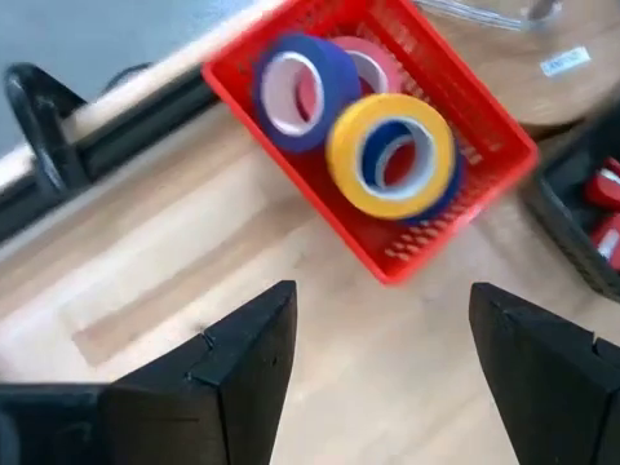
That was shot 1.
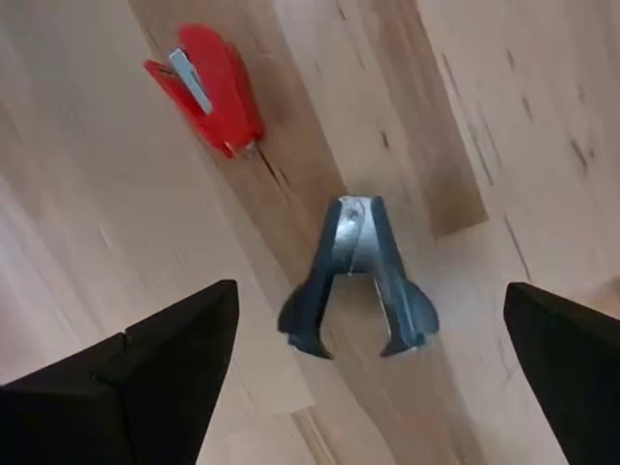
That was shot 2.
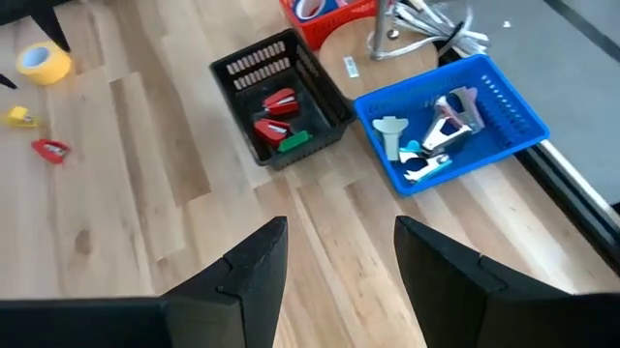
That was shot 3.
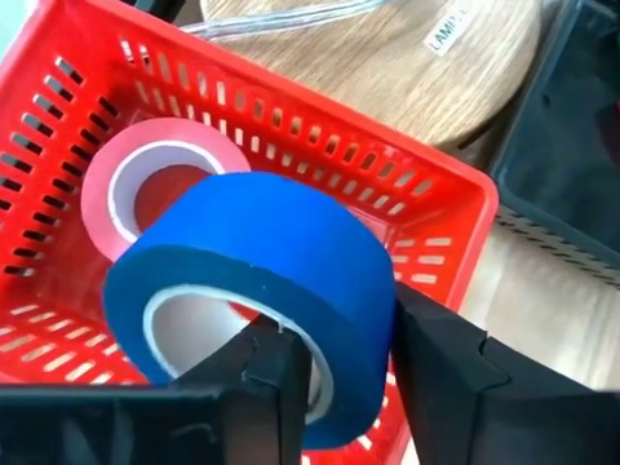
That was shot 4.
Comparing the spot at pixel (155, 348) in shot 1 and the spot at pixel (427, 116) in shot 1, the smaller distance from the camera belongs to the spot at pixel (427, 116) in shot 1.
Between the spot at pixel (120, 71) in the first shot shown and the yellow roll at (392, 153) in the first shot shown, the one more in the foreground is the yellow roll at (392, 153) in the first shot shown.
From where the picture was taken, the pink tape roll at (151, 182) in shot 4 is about seventeen centimetres away.
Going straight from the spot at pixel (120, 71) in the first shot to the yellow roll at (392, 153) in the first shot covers one hundred fifteen centimetres.
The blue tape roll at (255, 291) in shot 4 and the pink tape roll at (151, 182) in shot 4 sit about twelve centimetres from each other.
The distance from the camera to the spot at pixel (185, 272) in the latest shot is eight centimetres.
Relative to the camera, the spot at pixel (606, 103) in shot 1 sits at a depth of twenty-four centimetres.
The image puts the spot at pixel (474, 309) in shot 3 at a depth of six centimetres.
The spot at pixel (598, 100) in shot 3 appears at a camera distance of one hundred twenty-eight centimetres.
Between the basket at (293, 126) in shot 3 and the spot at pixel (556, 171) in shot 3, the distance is twenty-nine centimetres.
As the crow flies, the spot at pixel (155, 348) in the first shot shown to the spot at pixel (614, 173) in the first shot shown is thirty-one centimetres.
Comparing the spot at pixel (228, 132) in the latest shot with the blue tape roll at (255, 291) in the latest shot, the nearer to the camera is the blue tape roll at (255, 291) in the latest shot.
